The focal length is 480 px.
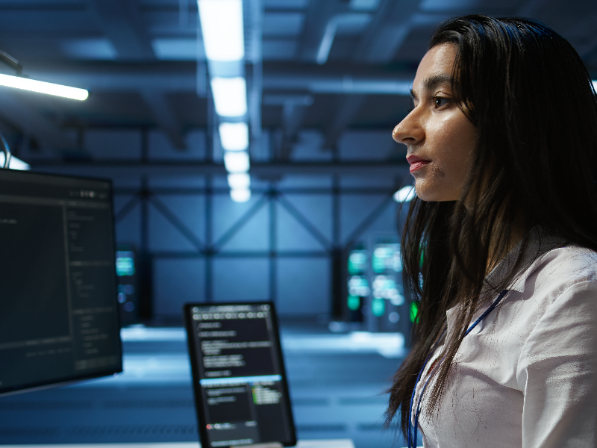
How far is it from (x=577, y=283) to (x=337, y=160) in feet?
40.0

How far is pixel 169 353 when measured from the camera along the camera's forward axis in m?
7.71

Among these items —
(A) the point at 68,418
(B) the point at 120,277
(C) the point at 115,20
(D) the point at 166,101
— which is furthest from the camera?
(B) the point at 120,277

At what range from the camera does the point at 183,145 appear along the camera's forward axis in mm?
11852

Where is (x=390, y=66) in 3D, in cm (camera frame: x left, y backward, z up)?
(-106, -555, 181)

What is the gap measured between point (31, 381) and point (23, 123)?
8437mm

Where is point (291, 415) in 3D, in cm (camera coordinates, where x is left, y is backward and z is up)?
(2, -142, -56)

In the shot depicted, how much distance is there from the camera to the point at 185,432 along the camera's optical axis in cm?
404

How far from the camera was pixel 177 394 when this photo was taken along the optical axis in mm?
5172

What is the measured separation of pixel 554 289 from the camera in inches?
30.0

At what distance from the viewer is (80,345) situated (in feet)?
4.39

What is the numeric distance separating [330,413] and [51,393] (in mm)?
3009

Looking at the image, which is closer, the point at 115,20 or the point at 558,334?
the point at 558,334

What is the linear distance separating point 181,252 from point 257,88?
8.10 m

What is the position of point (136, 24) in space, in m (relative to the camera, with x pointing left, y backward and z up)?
(1.97, -5.86, 2.42)

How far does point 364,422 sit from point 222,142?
360 centimetres

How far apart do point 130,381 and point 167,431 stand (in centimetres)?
194

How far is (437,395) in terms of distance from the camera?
0.89m

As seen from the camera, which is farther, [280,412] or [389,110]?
[389,110]

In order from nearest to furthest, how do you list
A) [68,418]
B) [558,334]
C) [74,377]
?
1. [558,334]
2. [74,377]
3. [68,418]

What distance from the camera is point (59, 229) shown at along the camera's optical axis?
1320mm

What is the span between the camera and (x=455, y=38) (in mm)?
991

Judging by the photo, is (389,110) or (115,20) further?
(389,110)
